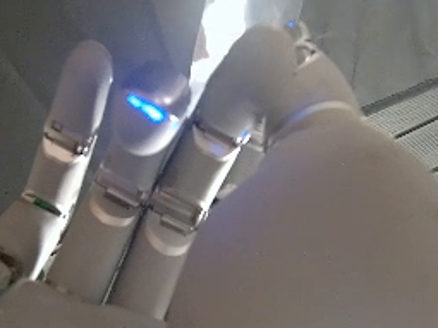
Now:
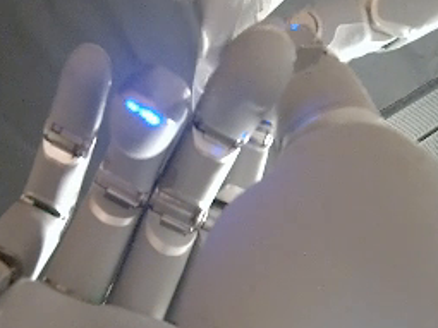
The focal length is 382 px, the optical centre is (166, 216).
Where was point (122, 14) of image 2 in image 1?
out of view
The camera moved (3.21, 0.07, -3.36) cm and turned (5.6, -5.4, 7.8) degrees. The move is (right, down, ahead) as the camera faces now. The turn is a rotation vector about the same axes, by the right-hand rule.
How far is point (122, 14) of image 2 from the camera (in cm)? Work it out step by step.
Match in image 1: out of view, so can't triangulate
Estimated depth ≈ 50.1 cm
